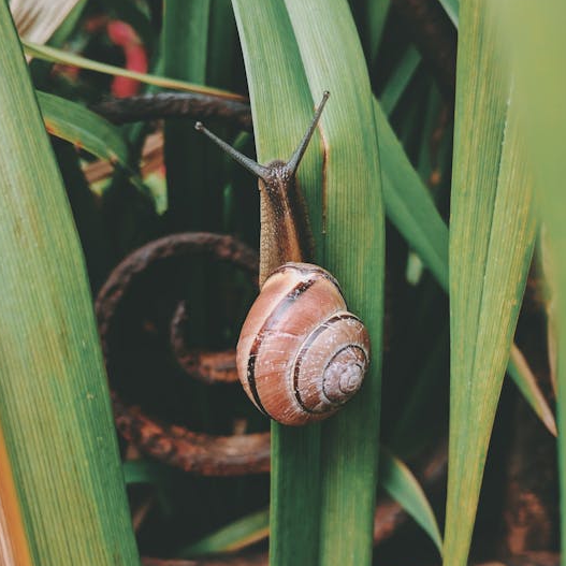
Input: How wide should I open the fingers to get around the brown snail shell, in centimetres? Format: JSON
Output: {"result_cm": 2.0}
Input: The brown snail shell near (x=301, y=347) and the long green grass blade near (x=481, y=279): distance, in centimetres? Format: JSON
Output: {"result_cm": 3.5}
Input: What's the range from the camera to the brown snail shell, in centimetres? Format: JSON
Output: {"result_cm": 11.5}
